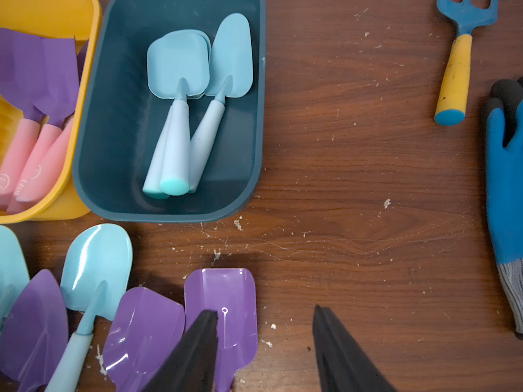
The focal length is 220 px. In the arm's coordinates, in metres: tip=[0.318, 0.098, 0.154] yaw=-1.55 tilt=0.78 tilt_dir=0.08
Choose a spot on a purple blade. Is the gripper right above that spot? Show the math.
Purple blade: at (218, 289)
Going straight down, the gripper lands at: (268, 295)
Error right in the picture ~ -0.048 m
Error up in the picture ~ 0.006 m
Picture right, in the arm's axes = (cos(yaw), sin(yaw)) = (cos(-1.55), sin(-1.55)) = (0.021, -1.000)
Picture up, in the arm's axes = (-sin(yaw), cos(yaw)) = (1.000, 0.021)
Move = error right * picture right + error up * picture up = -0.048 * (0.021, -1.000) + 0.006 * (1.000, 0.021) = (0.005, 0.048) m
Target = tip + move = (0.318, 0.098) + (0.005, 0.048) = (0.323, 0.146) m
Length of the move = sqrt(0.005**2 + 0.048**2) = 0.048 m
Lined up (within 0.02 m)? 0.048 >= 0.02, so no
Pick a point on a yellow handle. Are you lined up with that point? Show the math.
Yellow handle: at (453, 93)
Going straight down, the gripper lands at: (268, 295)
Error right in the picture ~ 0.204 m
Error up in the picture ~ 0.197 m
Picture right, in the arm's axes = (cos(yaw), sin(yaw)) = (cos(-1.55), sin(-1.55)) = (0.021, -1.000)
Picture up, in the arm's axes = (-sin(yaw), cos(yaw)) = (1.000, 0.021)
Move = error right * picture right + error up * picture up = 0.204 * (0.021, -1.000) + 0.197 * (1.000, 0.021) = (0.201, -0.200) m
Target = tip + move = (0.318, 0.098) + (0.201, -0.200) = (0.519, -0.102) m
Length of the move = sqrt(0.201**2 + (-0.200)**2) = 0.284 m
Lined up (within 0.02 m)? 0.284 >= 0.02, so no
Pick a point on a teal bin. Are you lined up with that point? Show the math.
Teal bin: at (124, 115)
Going straight down, the gripper lands at: (268, 295)
Error right in the picture ~ -0.157 m
Error up in the picture ~ 0.173 m
Picture right, in the arm's axes = (cos(yaw), sin(yaw)) = (cos(-1.55), sin(-1.55)) = (0.021, -1.000)
Picture up, in the arm's axes = (-sin(yaw), cos(yaw)) = (1.000, 0.021)
Move = error right * picture right + error up * picture up = -0.157 * (0.021, -1.000) + 0.173 * (1.000, 0.021) = (0.170, 0.161) m
Target = tip + move = (0.318, 0.098) + (0.170, 0.161) = (0.488, 0.259) m
Length of the move = sqrt(0.170**2 + 0.161**2) = 0.234 m
Lined up (within 0.02 m)? 0.234 >= 0.02, so no
